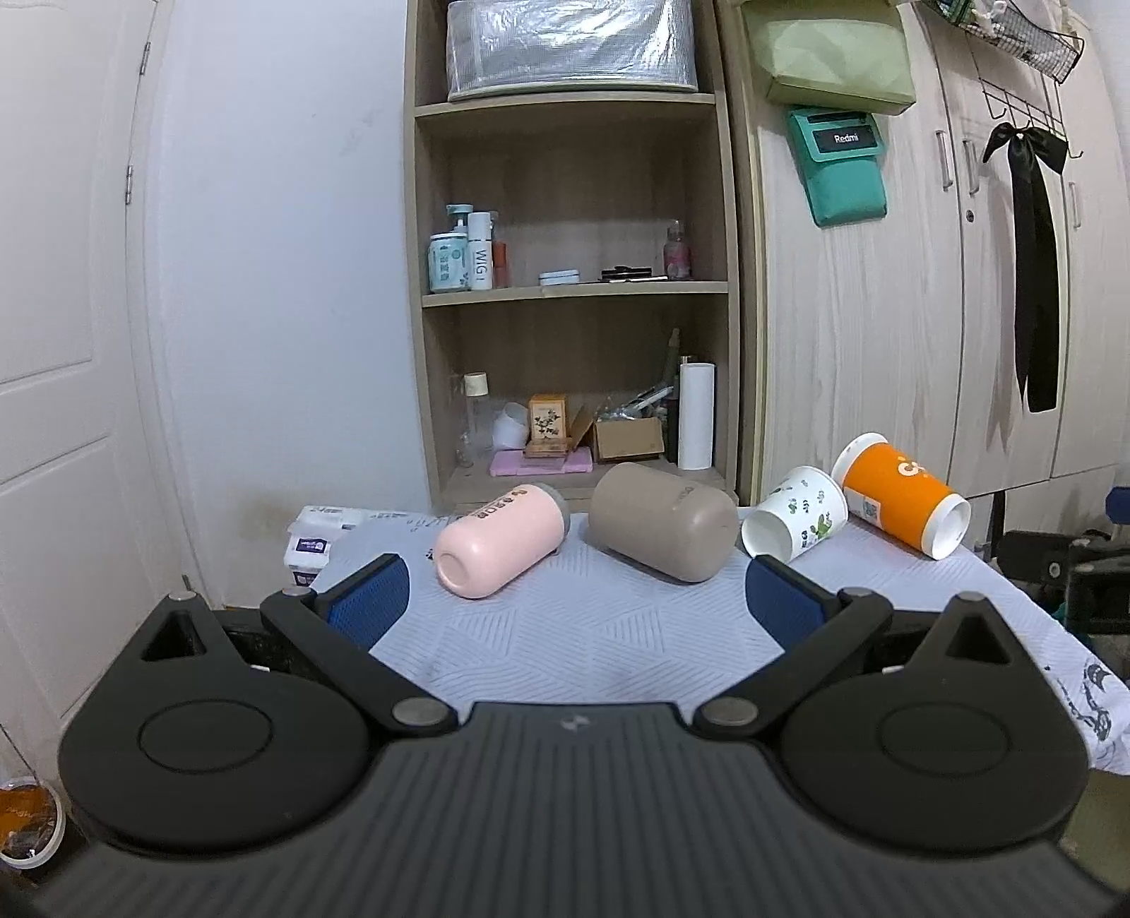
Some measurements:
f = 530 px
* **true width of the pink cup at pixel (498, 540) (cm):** 6
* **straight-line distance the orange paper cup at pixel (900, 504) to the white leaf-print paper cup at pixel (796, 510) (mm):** 115
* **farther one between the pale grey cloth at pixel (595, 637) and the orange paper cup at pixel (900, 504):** orange paper cup
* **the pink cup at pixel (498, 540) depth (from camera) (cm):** 38
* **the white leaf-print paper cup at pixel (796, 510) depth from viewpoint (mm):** 395
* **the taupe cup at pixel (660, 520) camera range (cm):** 38
